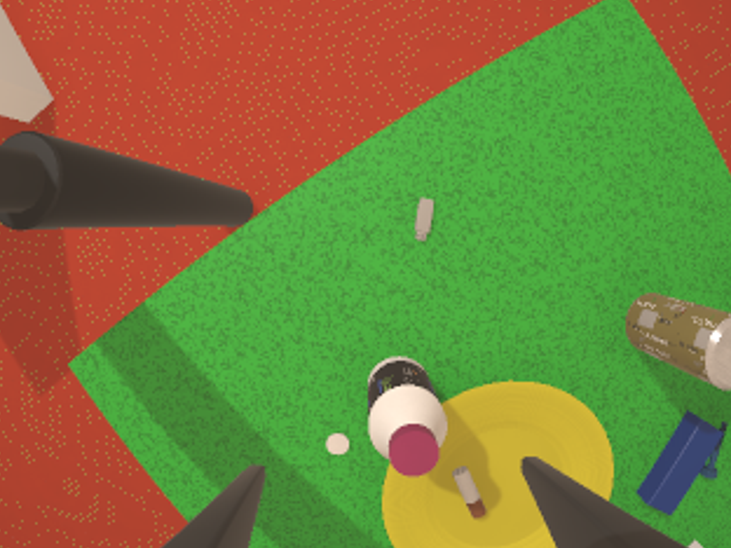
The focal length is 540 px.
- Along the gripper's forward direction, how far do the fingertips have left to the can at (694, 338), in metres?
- The forward offset of the can at (694, 338) from the gripper's fingertips along the gripper's pointing direction is 0.177 metres.
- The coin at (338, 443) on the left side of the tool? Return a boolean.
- True
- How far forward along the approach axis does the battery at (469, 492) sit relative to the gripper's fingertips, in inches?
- The approach depth from the fingertips to the battery at (469, 492) is about 10.7 inches.
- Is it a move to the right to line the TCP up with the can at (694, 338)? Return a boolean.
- True
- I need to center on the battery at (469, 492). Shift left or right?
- For alignment with the battery at (469, 492), the direction of travel is right.
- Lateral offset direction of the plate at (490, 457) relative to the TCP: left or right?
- The lateral correction needed for the plate at (490, 457) is to the right.
